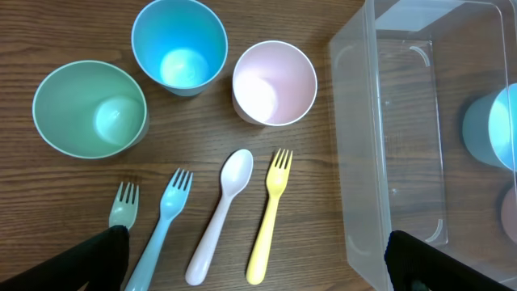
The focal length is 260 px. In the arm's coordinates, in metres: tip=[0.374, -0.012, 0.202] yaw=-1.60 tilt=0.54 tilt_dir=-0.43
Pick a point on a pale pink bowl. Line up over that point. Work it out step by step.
Pale pink bowl: at (275, 81)
Spot straight below the gripper: (217, 181)
Offset right in the picture ≈ 0.062 m
Offset up in the picture ≈ 0.114 m
Picture right, in the arm's axes = (cos(yaw), sin(yaw)) = (cos(-1.60), sin(-1.60)) = (-0.029, -1.000)
Picture up, in the arm's axes = (-sin(yaw), cos(yaw)) = (1.000, -0.029)
Move = offset right × picture right + offset up × picture up = 0.062 × (-0.029, -1.000) + 0.114 × (1.000, -0.029) = (0.112, -0.065) m
New position = tip + move = (0.374, -0.012) + (0.112, -0.065) = (0.486, -0.077) m
Length of the move = √(0.112² + (-0.065)²) = 0.129 m
Lined up before moving (within 0.02 m)? 0.129 ≥ 0.02, so no
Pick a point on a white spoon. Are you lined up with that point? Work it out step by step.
White spoon: at (237, 168)
Spot straight below the gripper: (217, 181)
Offset right in the picture ≈ 0.023 m
Offset up in the picture ≈ 0.016 m
Picture right, in the arm's axes = (cos(yaw), sin(yaw)) = (cos(-1.60), sin(-1.60)) = (-0.029, -1.000)
Picture up, in the arm's axes = (-sin(yaw), cos(yaw)) = (1.000, -0.029)
Move = offset right × picture right + offset up × picture up = 0.023 × (-0.029, -1.000) + 0.016 × (1.000, -0.029) = (0.015, -0.023) m
New position = tip + move = (0.374, -0.012) + (0.015, -0.023) = (0.389, -0.035) m
Length of the move = √(0.015² + (-0.023)²) = 0.027 m
Lined up (within 0.02 m)? 0.027 ≥ 0.02, so no
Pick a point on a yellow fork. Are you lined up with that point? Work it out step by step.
Yellow fork: at (280, 165)
Spot straight below the gripper: (217, 181)
Offset right in the picture ≈ 0.074 m
Offset up in the picture ≈ 0.019 m
Picture right, in the arm's axes = (cos(yaw), sin(yaw)) = (cos(-1.60), sin(-1.60)) = (-0.029, -1.000)
Picture up, in the arm's axes = (-sin(yaw), cos(yaw)) = (1.000, -0.029)
Move = offset right × picture right + offset up × picture up = 0.074 × (-0.029, -1.000) + 0.019 × (1.000, -0.029) = (0.017, -0.075) m
New position = tip + move = (0.374, -0.012) + (0.017, -0.075) = (0.391, -0.087) m
Length of the move = √(0.017² + (-0.075)²) = 0.077 m
Lined up (within 0.02 m)? 0.077 ≥ 0.02, so no
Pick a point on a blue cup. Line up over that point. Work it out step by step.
Blue cup: at (178, 35)
Spot straight below the gripper: (217, 181)
Offset right in the picture ≈ -0.043 m
Offset up in the picture ≈ 0.151 m
Picture right, in the arm's axes = (cos(yaw), sin(yaw)) = (cos(-1.60), sin(-1.60)) = (-0.029, -1.000)
Picture up, in the arm's axes = (-sin(yaw), cos(yaw)) = (1.000, -0.029)
Move = offset right × picture right + offset up × picture up = -0.043 × (-0.029, -1.000) + 0.151 × (1.000, -0.029) = (0.152, 0.039) m
New position = tip + move = (0.374, -0.012) + (0.152, 0.039) = (0.526, 0.027) m
Length of the move = √(0.152² + 0.039²) = 0.157 m
Lined up before moving (within 0.02 m)? 0.157 ≥ 0.02, so no
